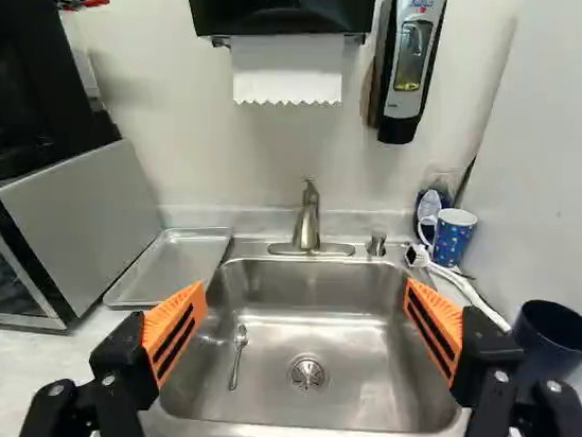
Q: If the blue cup were slid straight toward the faucet, would it move left or right across the image?
A: Left
Q: If I put my fingers on the right side of the faucet, from the camera's view, are they between the faucet and the blue cup?
A: Yes
